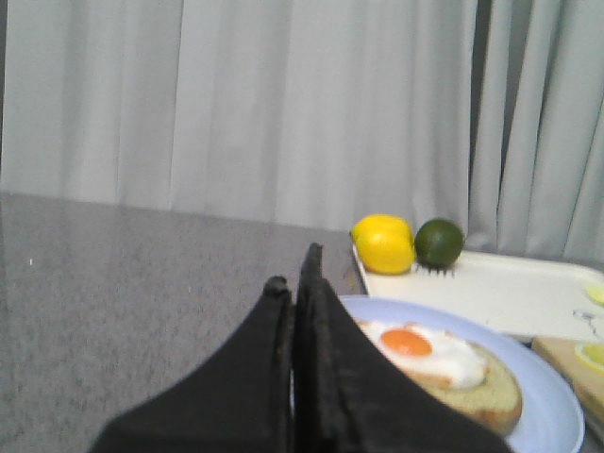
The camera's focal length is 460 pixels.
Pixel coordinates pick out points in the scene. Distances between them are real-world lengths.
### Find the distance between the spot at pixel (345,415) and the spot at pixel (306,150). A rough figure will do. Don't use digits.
Seven hundred thirty-six millimetres.

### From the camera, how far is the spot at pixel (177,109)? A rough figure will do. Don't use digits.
Seven hundred sixty-three millimetres.

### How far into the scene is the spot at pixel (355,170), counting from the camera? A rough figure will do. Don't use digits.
Seven hundred ninety-seven millimetres.

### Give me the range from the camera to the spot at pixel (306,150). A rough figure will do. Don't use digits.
Seven hundred eighty-seven millimetres.

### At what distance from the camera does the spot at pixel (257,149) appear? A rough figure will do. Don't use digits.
Seven hundred eighty-four millimetres.

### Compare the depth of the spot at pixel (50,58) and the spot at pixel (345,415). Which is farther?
The spot at pixel (50,58).

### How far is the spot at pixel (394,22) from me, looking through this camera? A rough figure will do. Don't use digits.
Seven hundred forty-two millimetres.

